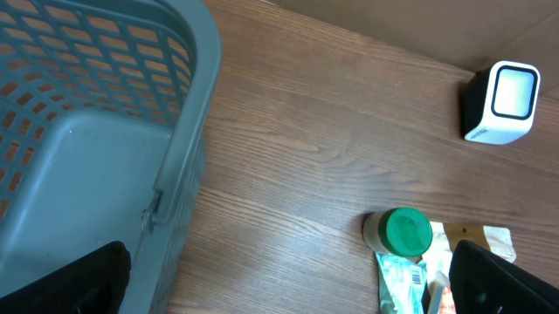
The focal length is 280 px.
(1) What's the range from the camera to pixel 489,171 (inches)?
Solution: 19.9
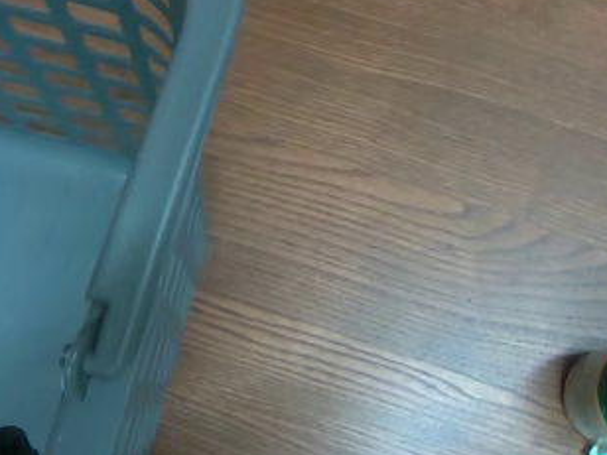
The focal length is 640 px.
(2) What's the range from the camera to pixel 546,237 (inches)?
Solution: 18.3
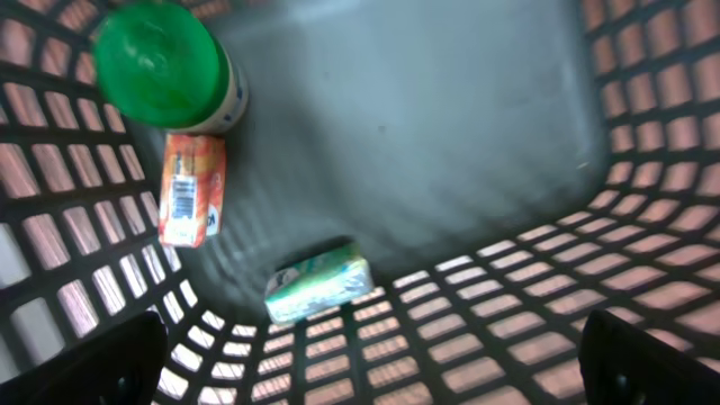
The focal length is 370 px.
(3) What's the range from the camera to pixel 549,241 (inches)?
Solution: 10.7
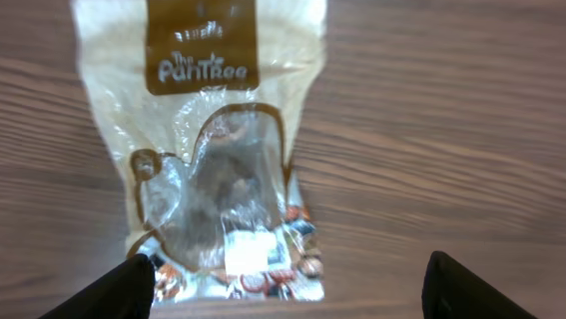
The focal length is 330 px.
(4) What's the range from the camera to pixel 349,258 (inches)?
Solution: 11.7
